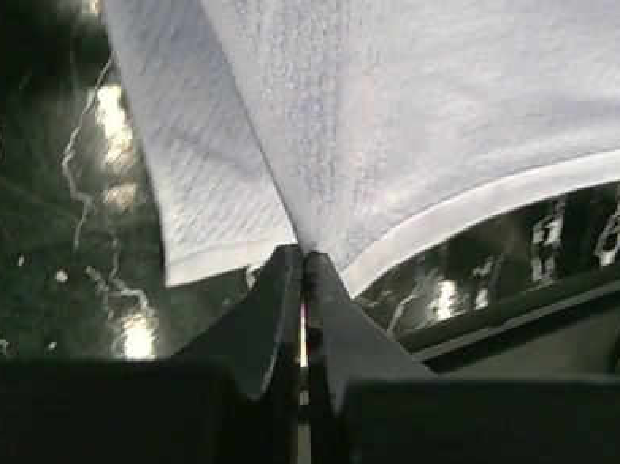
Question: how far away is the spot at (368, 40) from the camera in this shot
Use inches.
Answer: About 7.3 inches

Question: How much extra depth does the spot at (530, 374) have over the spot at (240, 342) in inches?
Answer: About 12.8 inches

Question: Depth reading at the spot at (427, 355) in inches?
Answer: About 13.8 inches

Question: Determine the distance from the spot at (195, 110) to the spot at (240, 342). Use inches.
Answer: About 5.5 inches

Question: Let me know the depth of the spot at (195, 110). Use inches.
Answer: About 8.3 inches

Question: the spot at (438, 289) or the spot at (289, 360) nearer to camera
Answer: The spot at (289, 360)

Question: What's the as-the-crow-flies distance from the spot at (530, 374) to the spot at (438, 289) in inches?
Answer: About 5.3 inches

